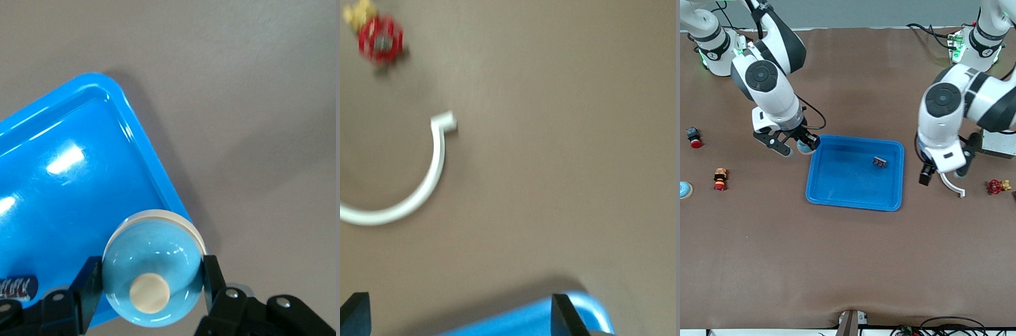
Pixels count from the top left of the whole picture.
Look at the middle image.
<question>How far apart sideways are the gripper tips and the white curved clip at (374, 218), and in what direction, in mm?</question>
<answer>left 105 mm</answer>
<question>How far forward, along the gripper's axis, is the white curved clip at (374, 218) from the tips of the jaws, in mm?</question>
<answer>roughly 175 mm</answer>
